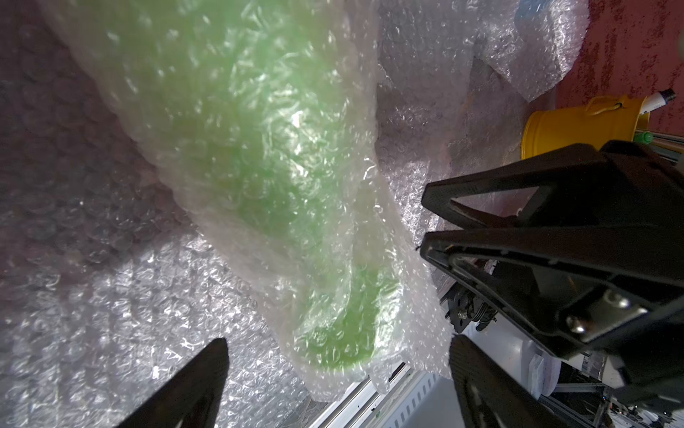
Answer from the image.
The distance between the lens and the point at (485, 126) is 31.2 centimetres.
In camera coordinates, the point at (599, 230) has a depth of 9.0 centimetres.
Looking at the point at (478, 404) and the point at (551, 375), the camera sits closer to the point at (478, 404).
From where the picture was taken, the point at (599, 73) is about 40.9 centimetres away.
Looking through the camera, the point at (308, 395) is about 21.5 centimetres away.
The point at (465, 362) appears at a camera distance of 8.4 centimetres.
